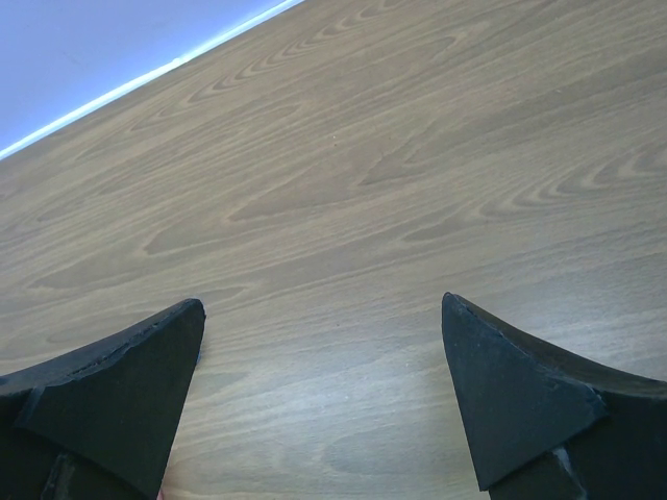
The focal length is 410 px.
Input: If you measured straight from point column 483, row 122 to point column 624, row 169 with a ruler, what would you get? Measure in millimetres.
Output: 100 millimetres
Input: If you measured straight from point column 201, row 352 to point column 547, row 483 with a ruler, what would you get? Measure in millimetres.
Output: 321 millimetres
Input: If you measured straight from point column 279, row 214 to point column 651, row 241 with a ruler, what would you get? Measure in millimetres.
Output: 269 millimetres
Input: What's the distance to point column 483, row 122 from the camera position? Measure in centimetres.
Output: 31.2 centimetres
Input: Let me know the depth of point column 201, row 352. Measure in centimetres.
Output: 35.4 centimetres
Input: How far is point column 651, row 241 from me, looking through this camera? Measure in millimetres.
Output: 243 millimetres
